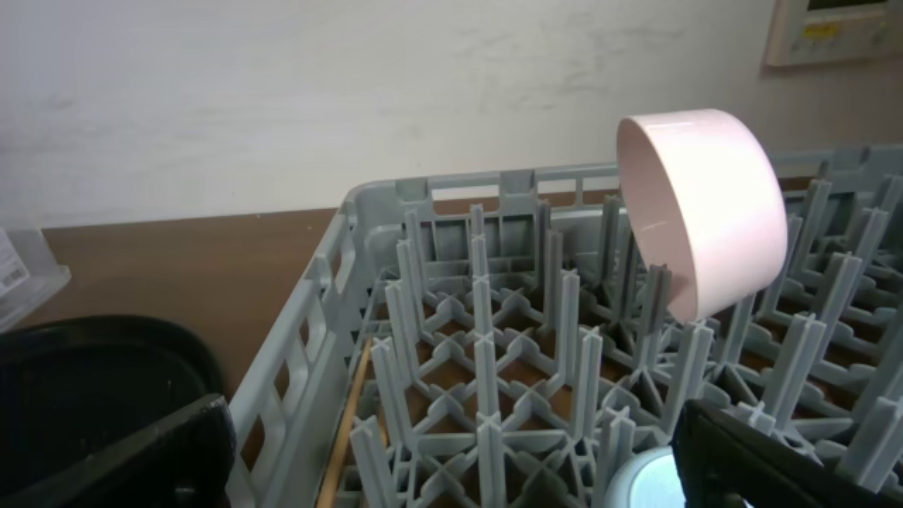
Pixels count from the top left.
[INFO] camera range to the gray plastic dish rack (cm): 34.2
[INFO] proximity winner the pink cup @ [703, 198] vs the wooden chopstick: pink cup
